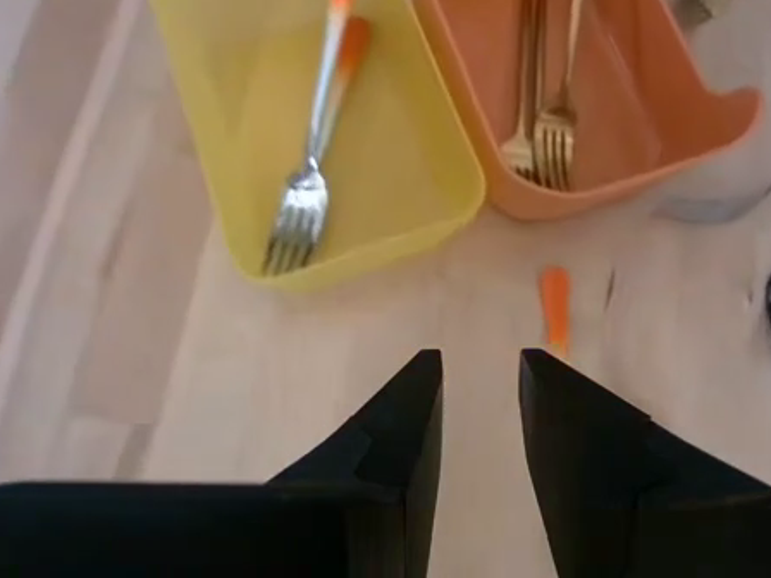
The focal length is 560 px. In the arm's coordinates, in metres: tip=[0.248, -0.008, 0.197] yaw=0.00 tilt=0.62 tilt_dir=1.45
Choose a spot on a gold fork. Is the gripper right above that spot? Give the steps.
Gold fork: pixel (553, 131)
Going straight down, the gripper lands at: (414, 407)
Gap right in the picture ≈ 0.081 m
Gap up in the picture ≈ 0.160 m
Picture right, in the arm's axes = (cos(yaw), sin(yaw)) = (cos(0.00), sin(0.00)) = (1.000, 0.000)
Picture up, in the arm's axes = (-sin(yaw), cos(yaw)) = (0.000, 1.000)
Move = gap right · picture right + gap up · picture up = 0.081 · (1.000, 0.000) + 0.160 · (0.000, 1.000) = (0.081, 0.160) m
Target = tip + move = (0.248, -0.008) + (0.081, 0.160) = (0.329, 0.152) m
Length of the move = √(0.081² + 0.160²) = 0.179 m
Lined up (within 0.02 m)? 0.179 ≥ 0.02, so no
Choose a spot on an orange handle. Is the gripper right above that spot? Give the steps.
Orange handle: pixel (553, 279)
Going straight down, the gripper lands at: (414, 407)
Gap right in the picture ≈ 0.082 m
Gap up in the picture ≈ 0.073 m
Picture right, in the arm's axes = (cos(yaw), sin(yaw)) = (cos(0.00), sin(0.00)) = (1.000, 0.000)
Picture up, in the arm's axes = (-sin(yaw), cos(yaw)) = (0.000, 1.000)
Move = gap right · picture right + gap up · picture up = 0.082 · (1.000, 0.000) + 0.073 · (0.000, 1.000) = (0.082, 0.073) m
Target = tip + move = (0.248, -0.008) + (0.082, 0.073) = (0.330, 0.065) m
Length of the move = √(0.082² + 0.073²) = 0.110 m
Lined up (within 0.02 m)? 0.110 ≥ 0.02, so no
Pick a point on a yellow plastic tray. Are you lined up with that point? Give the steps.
Yellow plastic tray: pixel (240, 7)
Going straight down, the gripper lands at: (414, 407)
Gap right in the picture ≈ -0.107 m
Gap up in the picture ≈ 0.228 m
Picture right, in the arm's axes = (cos(yaw), sin(yaw)) = (cos(0.00), sin(0.00)) = (1.000, 0.000)
Picture up, in the arm's axes = (-sin(yaw), cos(yaw)) = (0.000, 1.000)
Move = gap right · picture right + gap up · picture up = -0.107 · (1.000, 0.000) + 0.228 · (0.000, 1.000) = (-0.107, 0.228) m
Target = tip + move = (0.248, -0.008) + (-0.107, 0.228) = (0.141, 0.220) m
Length of the move = √((-0.107)² + 0.228²) = 0.252 m
Lined up (within 0.02 m)? 0.252 ≥ 0.02, so no
